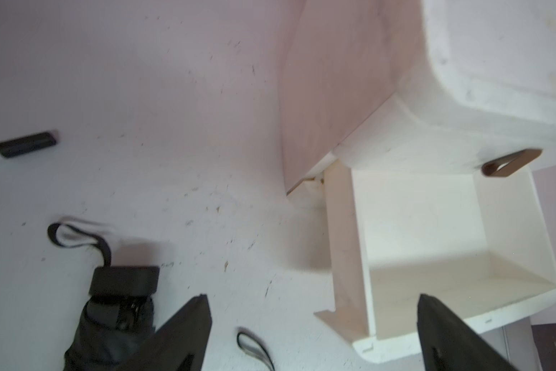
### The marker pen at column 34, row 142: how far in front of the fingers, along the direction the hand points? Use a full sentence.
The remaining forward travel before the fingers are even with the marker pen at column 34, row 142 is 6.5 inches.

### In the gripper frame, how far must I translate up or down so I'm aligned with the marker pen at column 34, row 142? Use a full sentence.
Aligning the fingers with the marker pen at column 34, row 142, as seen in the wrist camera, takes a vertical move of 0.2 inches up.

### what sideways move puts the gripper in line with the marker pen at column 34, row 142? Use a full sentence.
Measured left/right from the fingertips, the marker pen at column 34, row 142 sits 10.9 inches to the left.

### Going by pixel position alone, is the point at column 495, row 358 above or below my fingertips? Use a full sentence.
In the 2D image, the point at column 495, row 358 is below the fingertips.

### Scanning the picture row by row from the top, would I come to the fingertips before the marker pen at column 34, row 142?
No.

